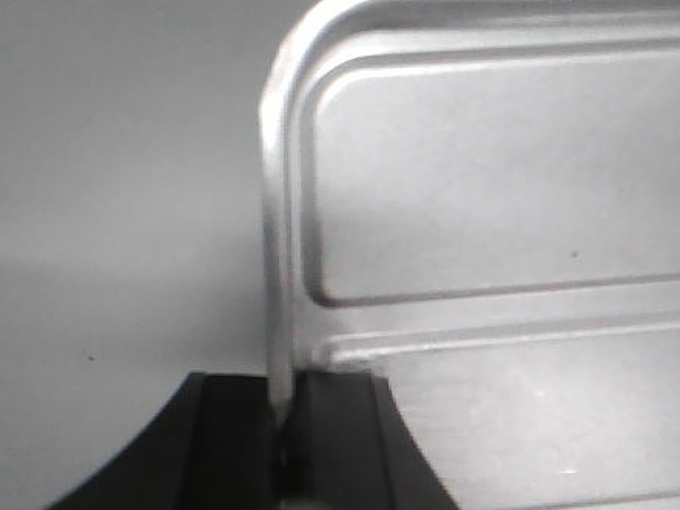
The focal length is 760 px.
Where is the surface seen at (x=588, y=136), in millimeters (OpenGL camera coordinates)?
(44, 21, -143)

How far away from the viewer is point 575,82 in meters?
0.138

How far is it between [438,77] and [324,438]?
2.63 inches

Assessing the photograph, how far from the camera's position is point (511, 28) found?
131 mm

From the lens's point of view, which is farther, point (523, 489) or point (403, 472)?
point (523, 489)

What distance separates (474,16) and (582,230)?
1.84 inches

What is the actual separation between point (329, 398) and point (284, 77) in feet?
0.161

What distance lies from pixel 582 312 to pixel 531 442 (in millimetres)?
27

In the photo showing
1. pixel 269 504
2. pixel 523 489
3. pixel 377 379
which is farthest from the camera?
pixel 523 489

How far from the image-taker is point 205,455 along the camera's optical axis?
3.68 inches

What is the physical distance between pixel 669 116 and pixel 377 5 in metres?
0.060

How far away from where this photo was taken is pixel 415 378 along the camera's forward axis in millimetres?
144

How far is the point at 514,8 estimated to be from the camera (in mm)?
127

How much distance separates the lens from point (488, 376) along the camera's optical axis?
0.149 m

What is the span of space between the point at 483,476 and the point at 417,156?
0.211ft

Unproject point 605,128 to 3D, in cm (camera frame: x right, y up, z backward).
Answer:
(4.7, 2.3, -14.3)

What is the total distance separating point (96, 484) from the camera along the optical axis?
0.266ft

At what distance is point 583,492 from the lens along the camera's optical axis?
0.509 feet

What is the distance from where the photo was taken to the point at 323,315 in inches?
5.24

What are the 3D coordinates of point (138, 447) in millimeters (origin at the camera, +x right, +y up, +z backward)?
(-25, -24, -91)

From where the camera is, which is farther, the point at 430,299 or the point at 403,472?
the point at 430,299

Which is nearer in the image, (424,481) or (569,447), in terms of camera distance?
(424,481)

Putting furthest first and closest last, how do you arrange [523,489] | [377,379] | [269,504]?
[523,489] → [377,379] → [269,504]
